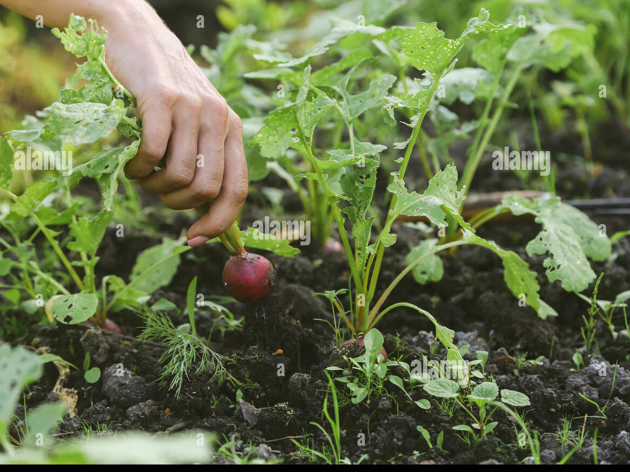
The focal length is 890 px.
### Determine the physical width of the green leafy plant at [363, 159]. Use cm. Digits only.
23.1

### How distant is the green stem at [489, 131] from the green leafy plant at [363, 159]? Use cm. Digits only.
23.9

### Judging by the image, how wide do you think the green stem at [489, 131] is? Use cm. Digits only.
0.6

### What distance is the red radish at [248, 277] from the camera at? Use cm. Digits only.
59.2

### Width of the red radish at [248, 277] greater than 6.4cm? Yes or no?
No.

